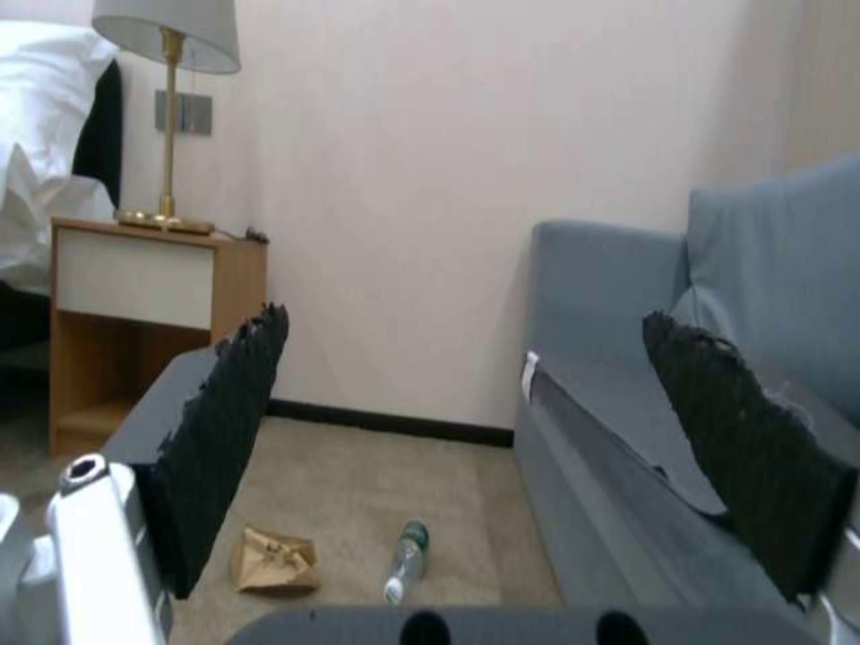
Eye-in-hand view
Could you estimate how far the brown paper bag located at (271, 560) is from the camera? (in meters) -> 0.76m.
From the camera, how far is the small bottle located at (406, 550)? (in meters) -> 0.83m.
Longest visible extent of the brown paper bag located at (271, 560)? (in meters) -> 0.16m.
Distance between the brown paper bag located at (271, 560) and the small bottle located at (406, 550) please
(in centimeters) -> 24cm.
